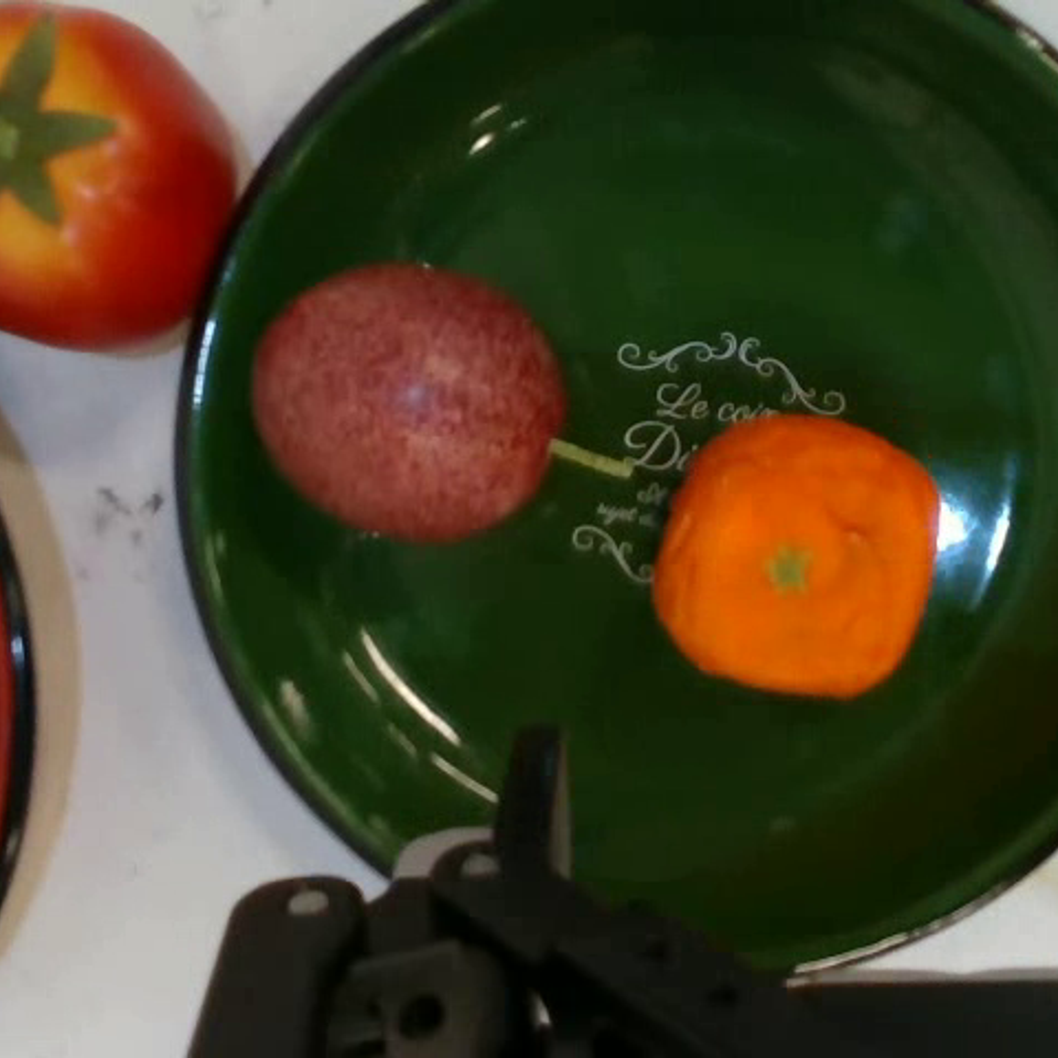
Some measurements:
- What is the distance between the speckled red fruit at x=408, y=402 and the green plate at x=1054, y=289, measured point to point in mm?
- 147 mm.
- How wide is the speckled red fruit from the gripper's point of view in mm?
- 64 mm.
